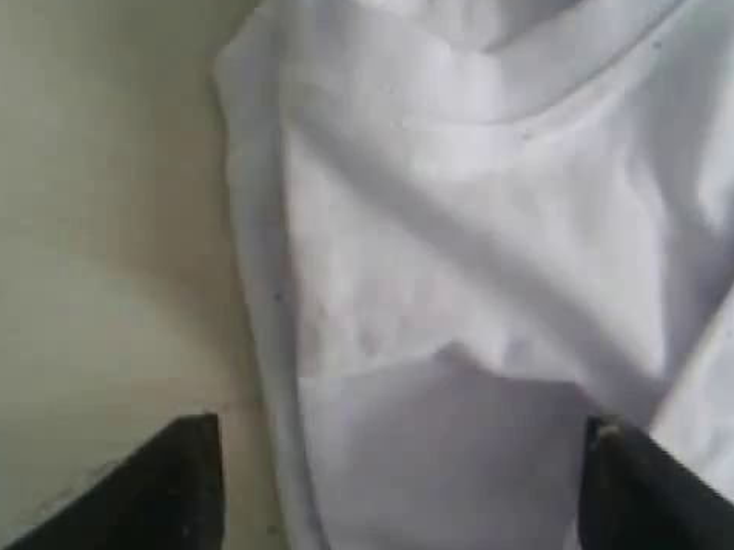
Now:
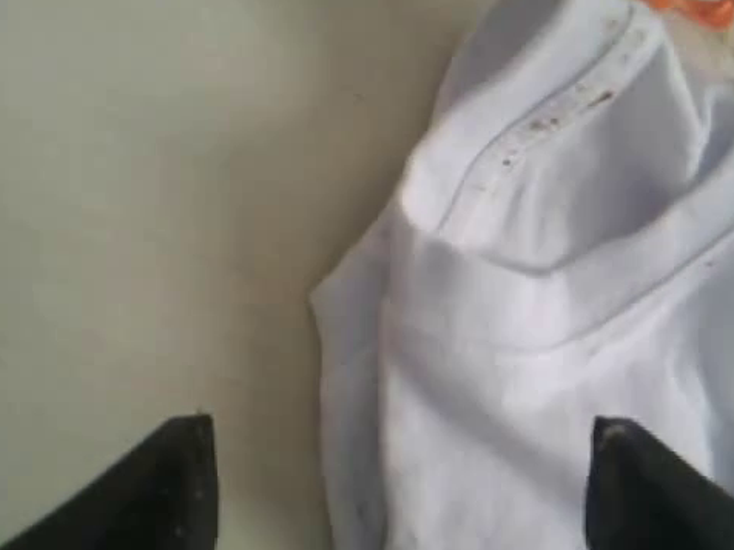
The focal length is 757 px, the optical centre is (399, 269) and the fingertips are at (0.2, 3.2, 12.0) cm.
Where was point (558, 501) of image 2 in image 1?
[486, 285]
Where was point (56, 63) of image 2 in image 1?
out of view
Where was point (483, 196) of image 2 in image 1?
out of view
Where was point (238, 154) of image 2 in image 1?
out of view
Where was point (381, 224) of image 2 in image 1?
out of view
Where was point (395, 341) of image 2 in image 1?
[295, 103]
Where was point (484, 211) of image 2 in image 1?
out of view
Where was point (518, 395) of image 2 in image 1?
[432, 164]
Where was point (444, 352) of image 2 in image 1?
[345, 110]
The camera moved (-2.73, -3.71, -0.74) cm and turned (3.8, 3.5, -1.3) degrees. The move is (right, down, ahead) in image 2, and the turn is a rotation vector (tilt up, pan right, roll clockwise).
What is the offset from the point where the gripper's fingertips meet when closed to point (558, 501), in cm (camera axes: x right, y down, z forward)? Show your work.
Match in image 1: (486, 285)
Lens distortion: small
With the camera's turn undone = (486, 285) rotated by (-3.8, -3.5, 1.3) degrees = (439, 337)
Parallax in y = 337 - 501 = -164 px
Pixels from centre = 337 - 269 = 68 px
Depth = (focal length * move down - pixels from centre * move ahead) / parallax = (757 * (-3.71) - 68 * (-0.74)) / (-164) = (-2808.47 - (-50.32)) / (-164) = -2758.15 / (-164) = 16.8 cm
Right of the camera = (x - centre x) * depth / focal length = (558 - 399) * 16.8 / 757 = 3.5 cm
Down from the camera = (y - centre y) * depth / focal length = (501 - 269) * 16.8 / 757 = 5.1 cm
Offset = (right, down, depth) - fingertips = (3.5, 5.1, 16.8) - (0.2, 3.2, 12.0) = (3.3, 1.9, 4.8) cm
Would closing now pinch that exact spot? no
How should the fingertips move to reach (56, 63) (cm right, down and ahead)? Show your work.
Match in image 1: out of view, so can't triangulate
Depth: about 15.1 cm
Right of the camera = (x - centre x) * depth / focal length = (56 - 399) * 15.1 / 757 = -6.8 cm
Down from the camera = (y - centre y) * depth / focal length = (63 - 269) * 15.1 / 757 = -4.1 cm
Offset = (right, down, depth) - fingertips = (-6.8, -4.1, 15.1) - (0.2, 3.2, 12.0) = (-7.0, -7.3, 3.1) cm
Would closing now pinch that exact spot? no
